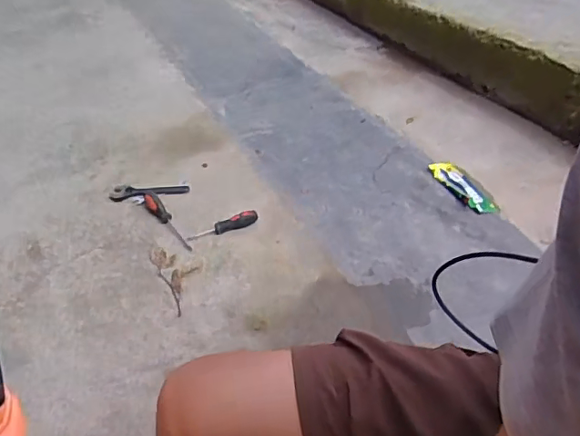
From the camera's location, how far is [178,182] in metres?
1.406

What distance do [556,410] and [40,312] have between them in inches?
41.13

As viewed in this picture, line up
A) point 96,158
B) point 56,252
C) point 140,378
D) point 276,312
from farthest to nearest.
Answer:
point 96,158, point 56,252, point 276,312, point 140,378

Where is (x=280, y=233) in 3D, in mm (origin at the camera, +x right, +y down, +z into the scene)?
(-22, 36, 1251)

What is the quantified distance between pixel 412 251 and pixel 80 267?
2.481 feet

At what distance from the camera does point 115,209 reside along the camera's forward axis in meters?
1.319

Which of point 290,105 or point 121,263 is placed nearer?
point 121,263

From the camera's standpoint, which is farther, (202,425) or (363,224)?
(363,224)

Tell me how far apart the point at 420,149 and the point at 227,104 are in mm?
670

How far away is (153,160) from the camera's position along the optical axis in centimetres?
146.7

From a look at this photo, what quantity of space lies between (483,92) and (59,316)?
4.625 ft

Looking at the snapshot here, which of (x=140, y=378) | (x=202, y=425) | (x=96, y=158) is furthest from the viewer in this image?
(x=96, y=158)

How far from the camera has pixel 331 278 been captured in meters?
1.148

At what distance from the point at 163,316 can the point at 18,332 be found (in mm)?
278

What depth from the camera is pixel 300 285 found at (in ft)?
3.687

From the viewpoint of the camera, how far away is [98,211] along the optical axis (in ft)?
4.323

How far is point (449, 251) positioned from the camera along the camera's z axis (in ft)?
3.962

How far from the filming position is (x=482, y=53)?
1668 mm

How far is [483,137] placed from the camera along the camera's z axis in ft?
5.087

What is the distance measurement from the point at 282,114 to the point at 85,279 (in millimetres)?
806

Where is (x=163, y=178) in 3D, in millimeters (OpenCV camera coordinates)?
(-340, -106, 1402)

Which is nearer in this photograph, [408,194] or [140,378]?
[140,378]

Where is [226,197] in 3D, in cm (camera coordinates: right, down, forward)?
(-16.9, -5.4, 138.7)
